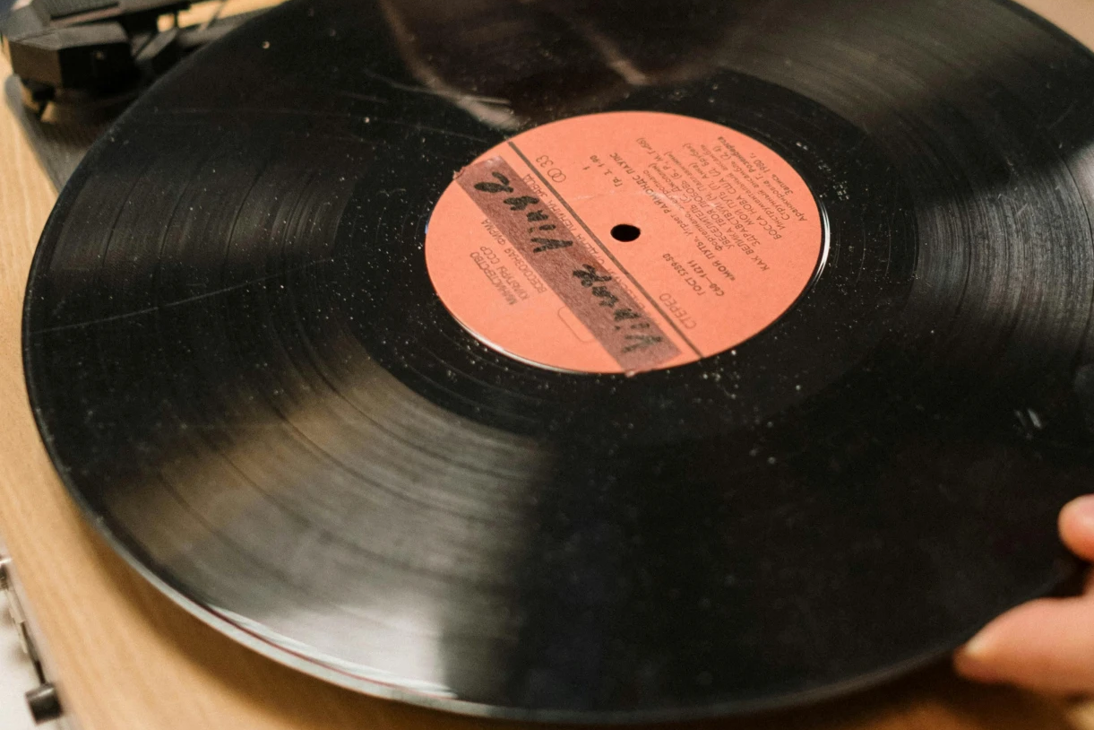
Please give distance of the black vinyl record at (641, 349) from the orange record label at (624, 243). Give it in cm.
4
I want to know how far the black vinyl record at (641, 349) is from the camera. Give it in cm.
54
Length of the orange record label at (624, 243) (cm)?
10
